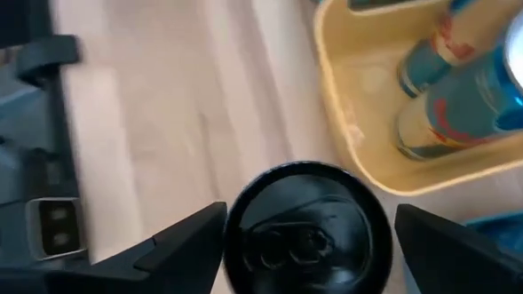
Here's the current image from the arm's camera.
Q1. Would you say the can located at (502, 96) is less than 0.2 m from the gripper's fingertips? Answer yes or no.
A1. Yes.

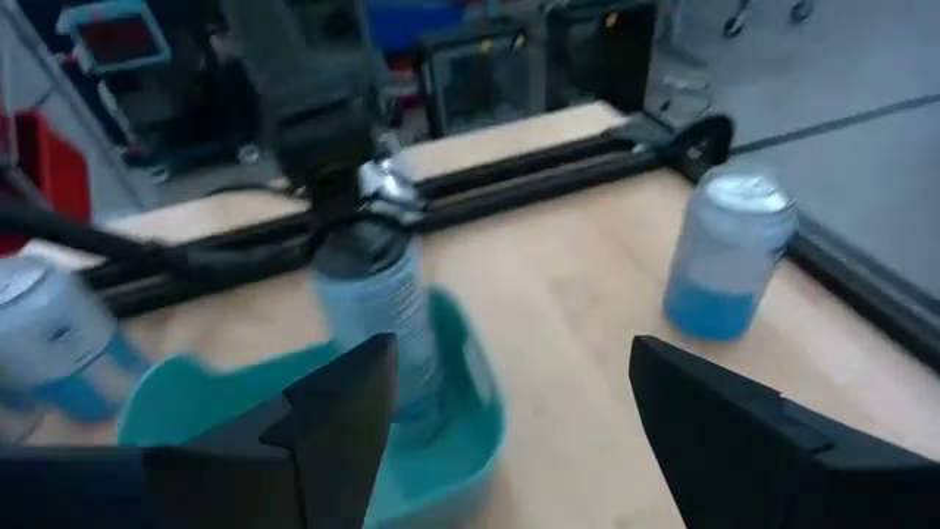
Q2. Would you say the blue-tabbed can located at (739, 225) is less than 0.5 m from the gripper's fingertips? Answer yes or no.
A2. Yes.

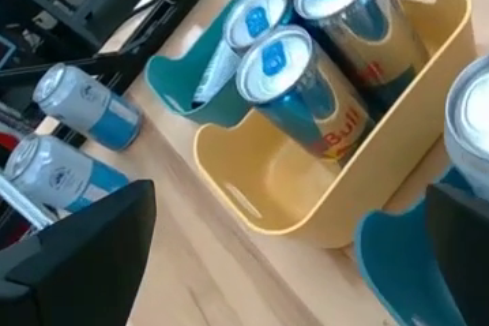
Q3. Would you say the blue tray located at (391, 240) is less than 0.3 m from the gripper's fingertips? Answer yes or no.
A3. Yes.

